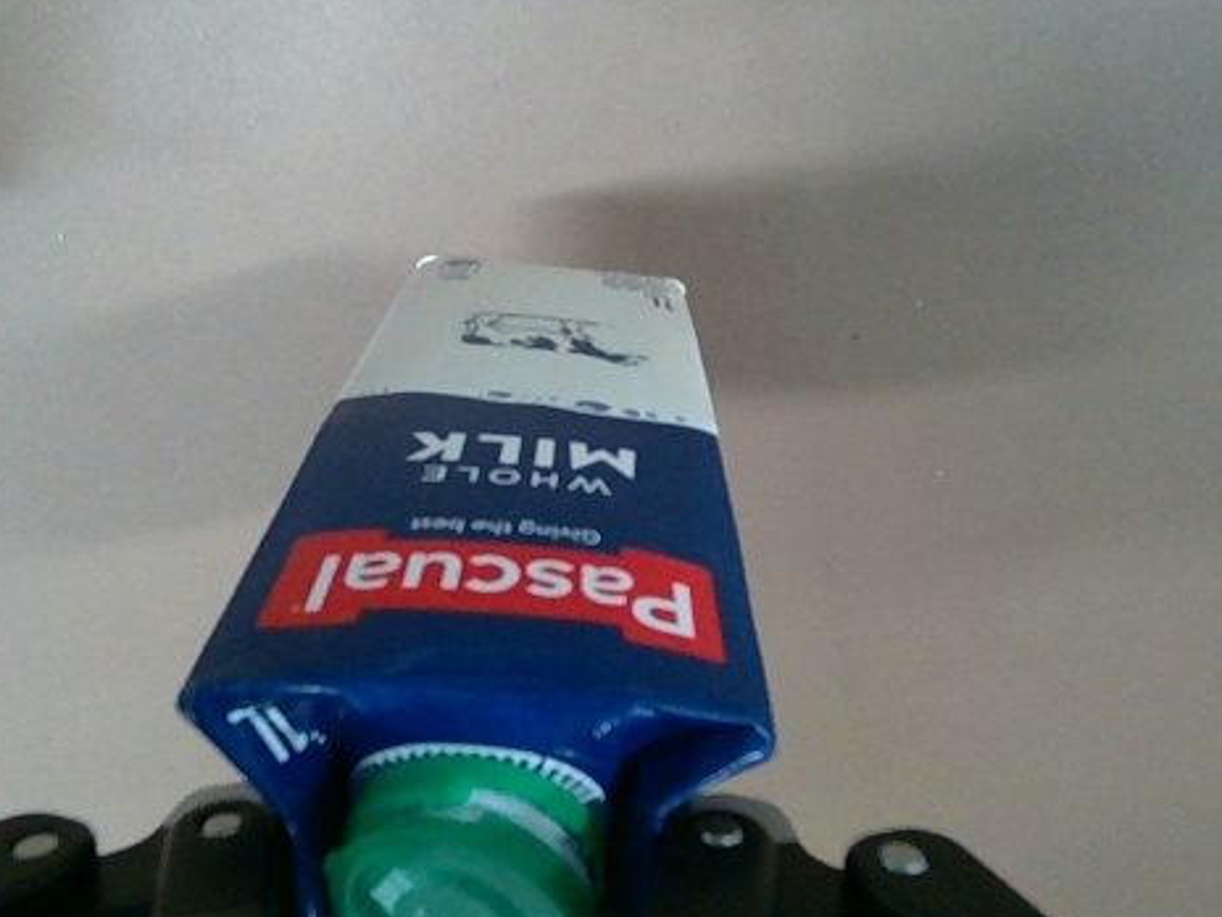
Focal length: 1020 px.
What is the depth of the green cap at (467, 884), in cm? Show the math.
Actual size ~ 2.8 cm
Endpoints: (330, 884), (591, 884)
Size in the image = 591 - 330 = 261 px
Distance from the camera = focal length * actual size / size in the image = 1020 * 2.8 / 261 = 10.9 cm
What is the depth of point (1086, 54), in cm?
34.6
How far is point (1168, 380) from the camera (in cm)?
38.9
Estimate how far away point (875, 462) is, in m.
0.406
